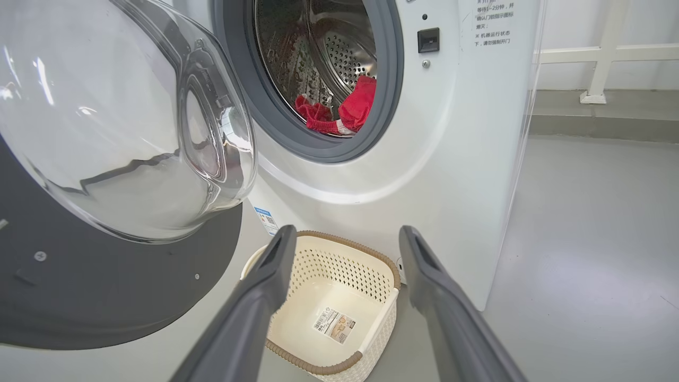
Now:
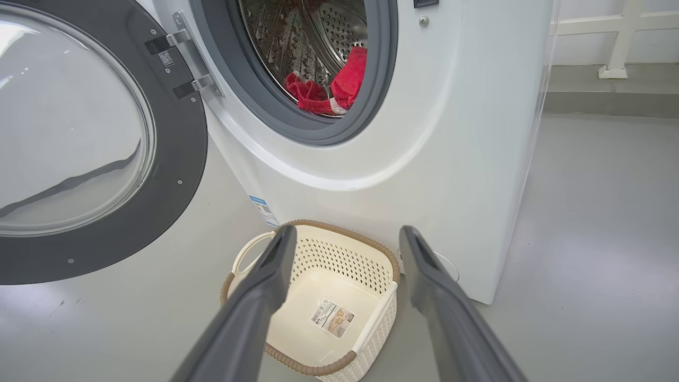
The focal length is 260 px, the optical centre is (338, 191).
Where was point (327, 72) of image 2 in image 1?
[330, 94]
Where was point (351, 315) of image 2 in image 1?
[352, 322]
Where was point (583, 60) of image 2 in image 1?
[566, 85]
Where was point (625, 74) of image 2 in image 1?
[604, 100]
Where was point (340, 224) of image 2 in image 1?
[342, 235]
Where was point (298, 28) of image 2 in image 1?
[305, 53]
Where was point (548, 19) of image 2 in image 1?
[528, 68]
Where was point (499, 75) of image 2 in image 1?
[490, 110]
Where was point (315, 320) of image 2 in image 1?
[318, 327]
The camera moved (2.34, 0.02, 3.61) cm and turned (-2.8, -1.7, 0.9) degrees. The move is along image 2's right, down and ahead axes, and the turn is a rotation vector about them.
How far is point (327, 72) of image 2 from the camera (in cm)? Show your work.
Same point in image 1: (330, 94)
Lens distortion: small
With the camera's turn undone = (330, 94) rotated by (2.8, 1.7, -0.9) degrees = (336, 79)
Parallax in x = 336 − 327 = 9 px, too small to triangulate
Depth by eye ≈ 59.2 cm
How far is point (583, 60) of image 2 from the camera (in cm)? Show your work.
Same point in image 1: (566, 85)
Lens distortion: too large to triangulate
Depth by eye ≈ 81.3 cm
